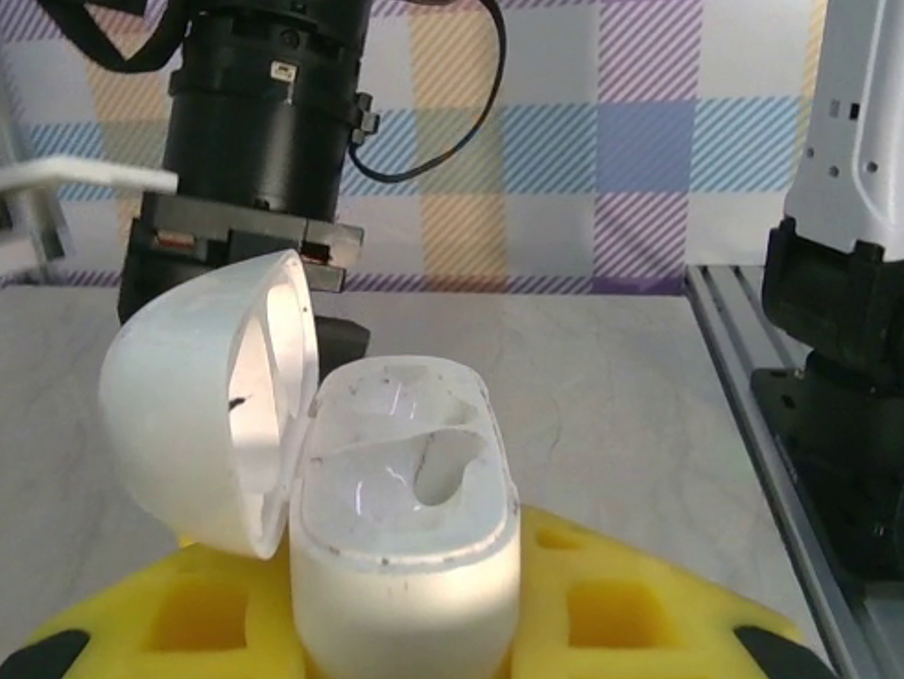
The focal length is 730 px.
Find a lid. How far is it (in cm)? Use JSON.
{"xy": [211, 373], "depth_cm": 6.0}
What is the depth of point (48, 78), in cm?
77.8
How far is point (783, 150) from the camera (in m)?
0.66
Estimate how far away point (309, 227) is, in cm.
19.4
